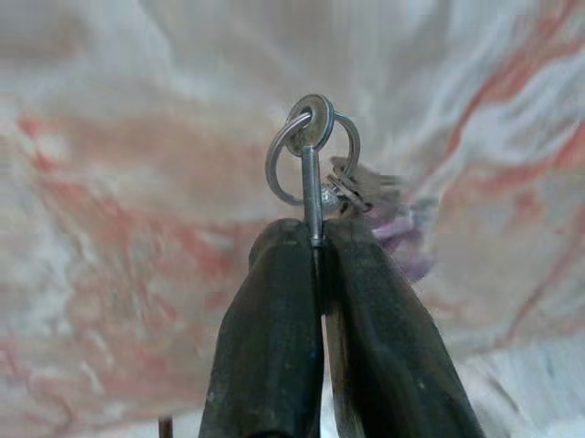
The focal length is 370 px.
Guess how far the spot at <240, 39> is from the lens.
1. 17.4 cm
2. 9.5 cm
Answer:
1
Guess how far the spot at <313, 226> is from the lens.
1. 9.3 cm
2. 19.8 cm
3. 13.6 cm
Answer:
1
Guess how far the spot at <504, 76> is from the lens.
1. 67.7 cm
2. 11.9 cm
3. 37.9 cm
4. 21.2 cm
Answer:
4
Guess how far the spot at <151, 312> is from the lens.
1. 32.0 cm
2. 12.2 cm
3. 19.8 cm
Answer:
1
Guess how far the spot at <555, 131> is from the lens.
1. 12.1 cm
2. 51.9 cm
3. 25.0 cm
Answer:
3
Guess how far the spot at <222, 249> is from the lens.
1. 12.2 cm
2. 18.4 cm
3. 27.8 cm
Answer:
3
